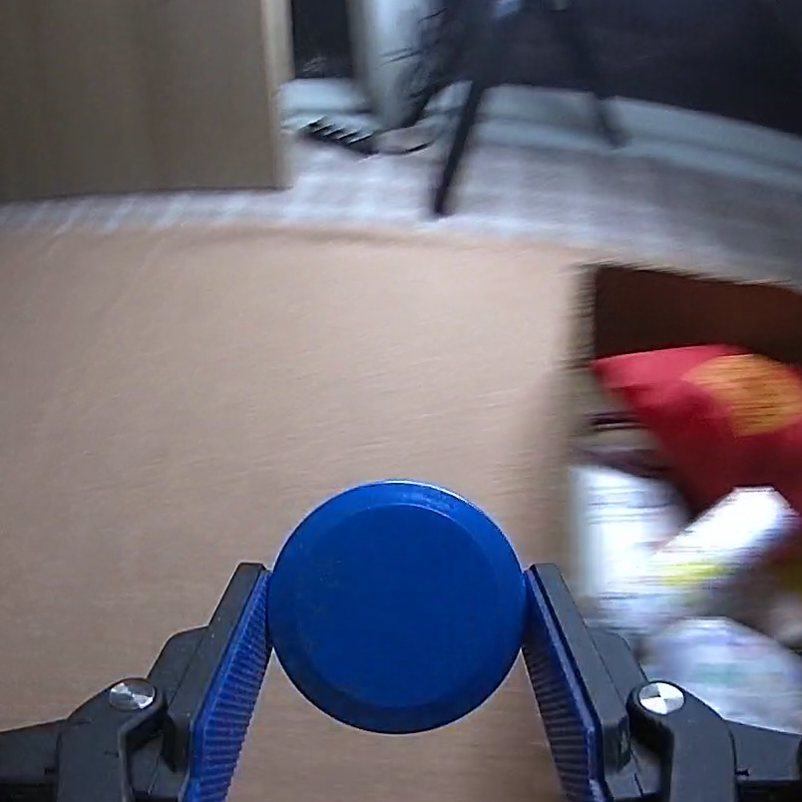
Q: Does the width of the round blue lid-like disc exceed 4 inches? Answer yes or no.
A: no
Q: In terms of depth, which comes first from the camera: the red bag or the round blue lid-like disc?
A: Of the round blue lid-like disc and the red bag, the one nearer the lens is the round blue lid-like disc.
